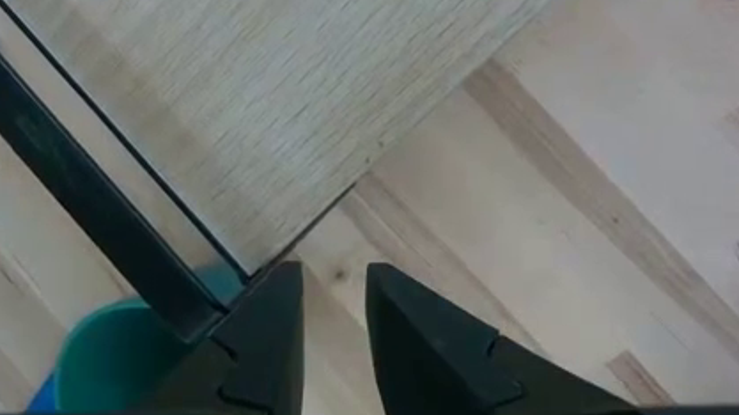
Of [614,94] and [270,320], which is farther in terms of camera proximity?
[614,94]

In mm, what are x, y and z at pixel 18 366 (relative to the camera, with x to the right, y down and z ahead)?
(-207, 94, 318)

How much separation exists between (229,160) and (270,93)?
19mm

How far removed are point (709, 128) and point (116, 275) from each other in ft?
0.957

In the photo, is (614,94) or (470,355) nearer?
(470,355)

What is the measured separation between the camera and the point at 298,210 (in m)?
0.133

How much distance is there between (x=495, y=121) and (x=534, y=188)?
3.5 cm

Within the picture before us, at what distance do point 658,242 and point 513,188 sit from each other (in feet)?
0.214

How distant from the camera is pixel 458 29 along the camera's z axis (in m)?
0.123

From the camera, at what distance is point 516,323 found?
0.283m

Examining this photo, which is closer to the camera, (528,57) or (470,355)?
(470,355)

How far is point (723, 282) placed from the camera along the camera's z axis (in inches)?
10.66

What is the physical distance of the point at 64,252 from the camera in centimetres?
30.2

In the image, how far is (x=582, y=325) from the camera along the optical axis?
28.0 centimetres

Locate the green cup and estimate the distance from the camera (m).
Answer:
[112,359], 0.216 m

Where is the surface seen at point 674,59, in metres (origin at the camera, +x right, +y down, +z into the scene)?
(0.126, -0.062, 0.257)

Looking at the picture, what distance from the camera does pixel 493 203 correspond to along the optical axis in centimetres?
27.5

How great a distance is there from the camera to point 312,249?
0.288 meters
